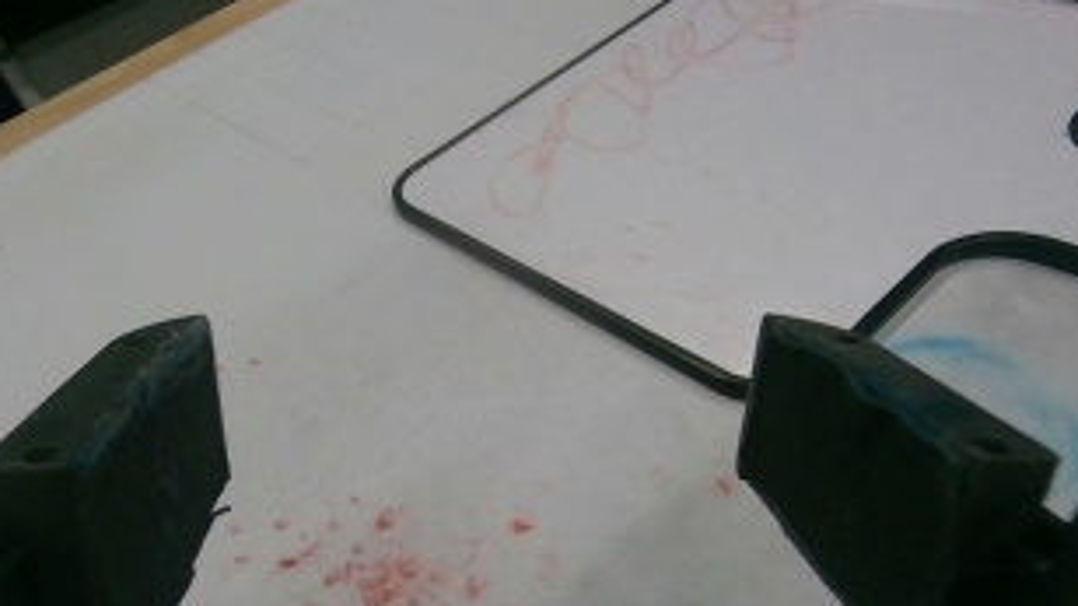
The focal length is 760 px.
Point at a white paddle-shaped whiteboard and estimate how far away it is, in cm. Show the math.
Location: (719, 180)
Edge pixels: (434, 233), (1069, 122)
Size in pixels = √((1069 − 434)² + (233 − 122)²) = 645 px
True size ≈ 18.3 cm
Distance from the camera = focal length × true size / size in pixels = 760 × 18.3 / 645 = 21.6 cm
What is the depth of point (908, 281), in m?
0.187
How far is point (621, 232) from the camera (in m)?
0.223
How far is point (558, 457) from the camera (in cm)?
18.0
